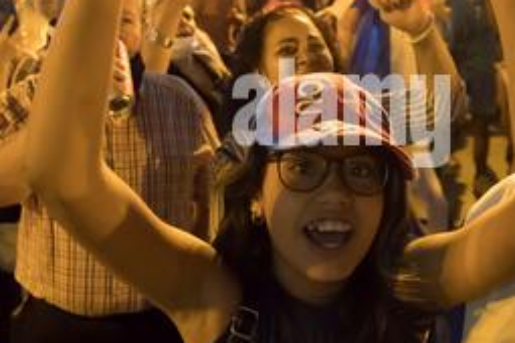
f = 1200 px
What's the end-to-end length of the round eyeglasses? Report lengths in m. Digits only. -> 0.15
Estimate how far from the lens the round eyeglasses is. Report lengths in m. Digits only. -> 1.51
